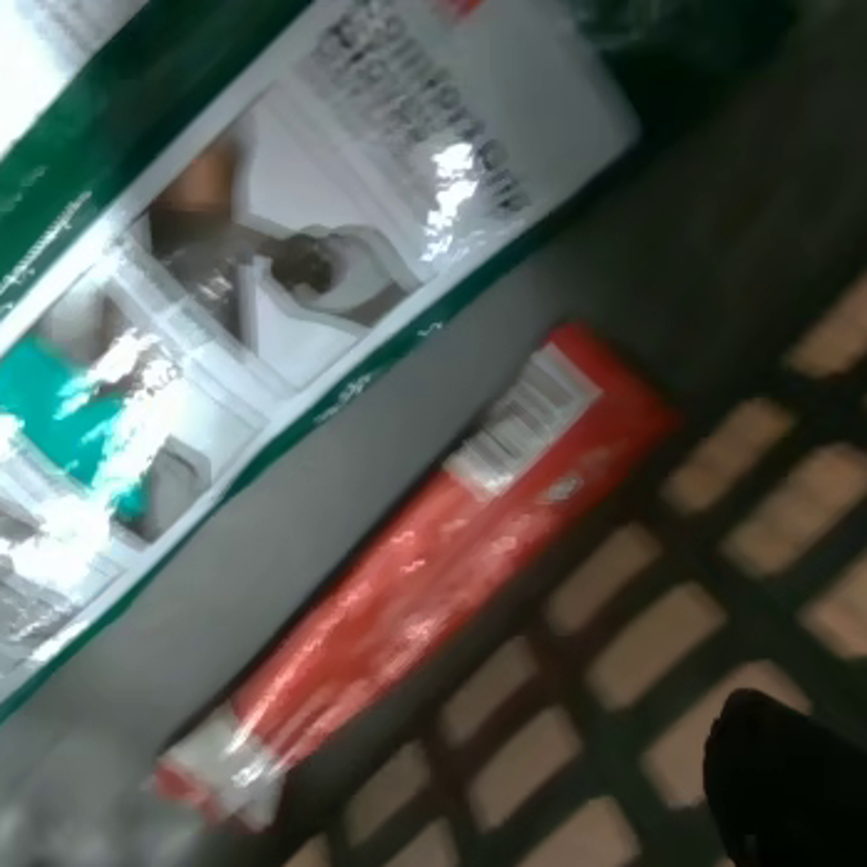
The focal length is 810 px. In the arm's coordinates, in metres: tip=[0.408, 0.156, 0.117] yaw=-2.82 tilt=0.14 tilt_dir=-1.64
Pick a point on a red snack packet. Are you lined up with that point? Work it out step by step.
Red snack packet: at (468, 522)
Where the gripper would land: (289, 442)
Gap right in the picture ~ 0.047 m
Gap up in the picture ~ -0.023 m
Picture right, in the arm's axes = (cos(yaw), sin(yaw)) = (cos(-2.82), sin(-2.82)) = (-0.949, -0.316)
Picture up, in the arm's axes = (-sin(yaw), cos(yaw)) = (0.316, -0.949)
Move = gap right * picture right + gap up * picture up = 0.047 * (-0.949, -0.316) + (-0.023) * (0.316, -0.949) = (-0.052, 0.007) m
Target = tip + move = (0.408, 0.156) + (-0.052, 0.007) = (0.356, 0.163) m
Length of the move = sqrt((-0.052)**2 + 0.007**2) = 0.052 m
Lined up (within 0.02 m)? 0.052 >= 0.02, so no
